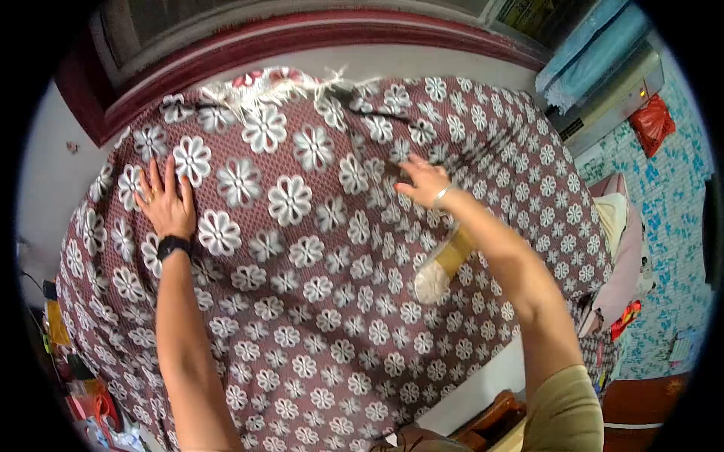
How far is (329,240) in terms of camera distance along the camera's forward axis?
19.51 inches

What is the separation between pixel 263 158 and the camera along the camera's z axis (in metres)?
0.338

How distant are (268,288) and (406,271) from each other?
0.490 m

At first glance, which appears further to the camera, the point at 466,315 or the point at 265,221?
the point at 466,315

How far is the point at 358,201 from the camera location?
50.9 cm

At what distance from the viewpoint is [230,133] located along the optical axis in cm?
31.0

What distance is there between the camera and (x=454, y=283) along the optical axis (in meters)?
0.850

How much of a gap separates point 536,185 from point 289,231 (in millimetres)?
1033

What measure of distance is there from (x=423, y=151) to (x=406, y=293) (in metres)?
0.488

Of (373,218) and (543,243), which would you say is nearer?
(373,218)

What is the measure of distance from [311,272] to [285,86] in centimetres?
41.1

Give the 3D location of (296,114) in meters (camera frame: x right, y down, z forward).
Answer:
(-0.126, -0.207, 0.354)

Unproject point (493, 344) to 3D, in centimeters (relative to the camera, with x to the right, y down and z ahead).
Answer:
(54.3, 48.3, 81.8)

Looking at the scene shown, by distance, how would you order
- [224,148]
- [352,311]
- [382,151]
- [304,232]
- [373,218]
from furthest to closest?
1. [352,311]
2. [373,218]
3. [382,151]
4. [304,232]
5. [224,148]

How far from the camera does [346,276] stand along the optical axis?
0.613 meters

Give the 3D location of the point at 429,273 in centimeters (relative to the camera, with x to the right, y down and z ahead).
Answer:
(20.6, 13.5, 75.4)

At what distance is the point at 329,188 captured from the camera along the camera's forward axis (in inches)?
16.33

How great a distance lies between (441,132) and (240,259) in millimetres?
562

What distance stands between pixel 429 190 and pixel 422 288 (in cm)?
45.2

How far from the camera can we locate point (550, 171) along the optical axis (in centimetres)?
76.6

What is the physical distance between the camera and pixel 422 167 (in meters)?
0.418

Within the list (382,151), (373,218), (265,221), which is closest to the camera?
(265,221)
